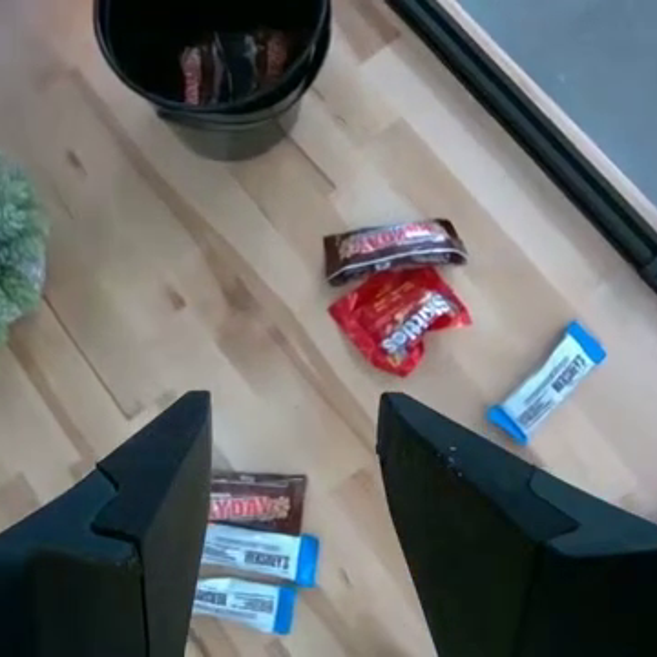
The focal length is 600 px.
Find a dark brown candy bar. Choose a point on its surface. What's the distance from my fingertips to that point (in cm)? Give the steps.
Where the fingertips would meet: pixel (311, 425), depth ≈ 10.9 cm
Dark brown candy bar: pixel (422, 243), depth ≈ 41.4 cm
Ahead = object depth - fingertip depth = 41.4 - 10.9 = 30.5 cm
Right of the fingertips ≈ 10.7 cm
Down from the fingertips ≈ -7.5 cm
Straight-line distance = sqrt(ahead^2 + right^2 + down^2) = sqrt(30.5^2 + 10.7^2 + (-7.5)^2) = 33.2 cm
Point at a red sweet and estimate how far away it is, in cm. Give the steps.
Position in the image: (406, 303)
Edges: (357, 349), (442, 280)
Size in the image = sqrt((442 - 357)^2 + (349 - 280)^2) = 109 px
True size ≈ 7.9 cm
Distance from the camera = focal length * true size / size in the image = 600 * 7.9 / 109 = 43.5 cm
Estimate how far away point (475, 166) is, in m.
0.445
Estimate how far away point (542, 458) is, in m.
0.409
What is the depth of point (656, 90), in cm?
128.3
